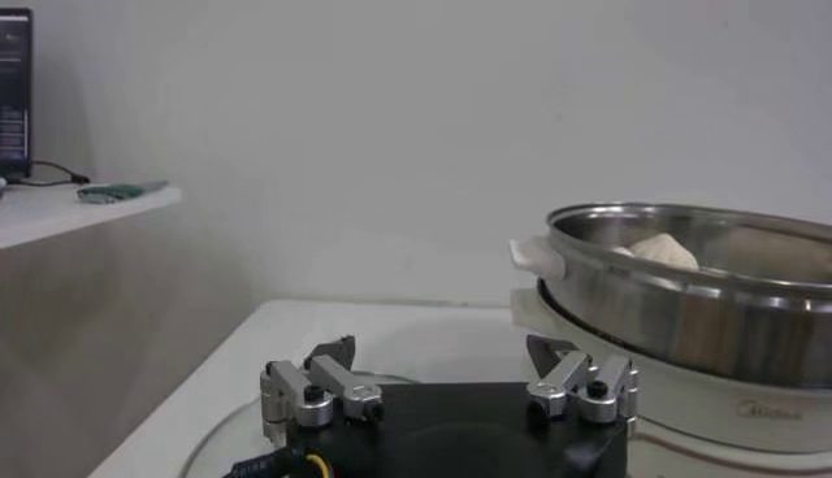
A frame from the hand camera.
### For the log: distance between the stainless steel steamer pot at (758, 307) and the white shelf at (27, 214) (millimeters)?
646 mm

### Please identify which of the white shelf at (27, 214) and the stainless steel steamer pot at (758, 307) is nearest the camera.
the stainless steel steamer pot

